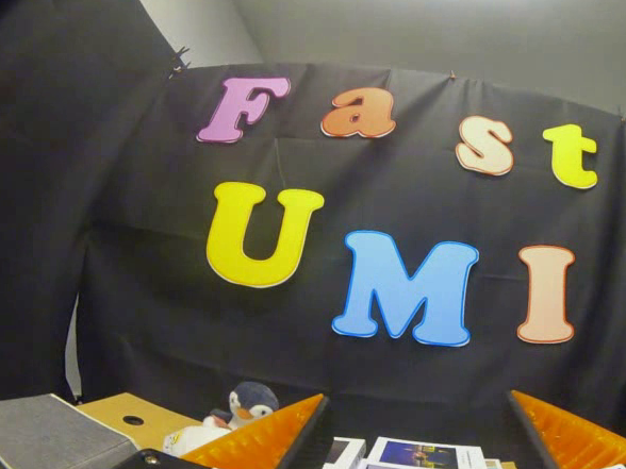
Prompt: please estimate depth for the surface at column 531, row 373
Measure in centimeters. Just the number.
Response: 70.5

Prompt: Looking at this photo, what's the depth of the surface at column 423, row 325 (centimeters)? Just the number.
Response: 82.3

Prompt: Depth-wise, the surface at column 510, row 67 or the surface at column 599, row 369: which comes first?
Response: surface at column 599, row 369

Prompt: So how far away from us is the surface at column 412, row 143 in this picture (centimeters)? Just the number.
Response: 101.5

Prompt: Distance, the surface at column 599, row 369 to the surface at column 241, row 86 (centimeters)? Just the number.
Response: 159.2

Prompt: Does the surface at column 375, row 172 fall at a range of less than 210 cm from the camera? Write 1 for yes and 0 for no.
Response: 1

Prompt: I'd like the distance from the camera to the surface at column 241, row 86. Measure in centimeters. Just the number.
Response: 122.5

